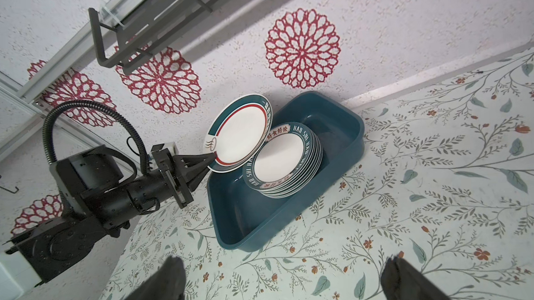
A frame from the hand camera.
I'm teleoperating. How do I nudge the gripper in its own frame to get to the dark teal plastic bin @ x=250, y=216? 0.084 metres left / 0.257 metres down / 0.308 metres forward
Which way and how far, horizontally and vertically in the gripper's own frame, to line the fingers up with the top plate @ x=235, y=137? 0.111 metres left / 0.093 metres down
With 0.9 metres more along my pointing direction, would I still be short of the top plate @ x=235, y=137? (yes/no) no
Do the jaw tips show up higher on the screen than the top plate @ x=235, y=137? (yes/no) no
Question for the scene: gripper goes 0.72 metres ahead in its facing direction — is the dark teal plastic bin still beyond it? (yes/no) no
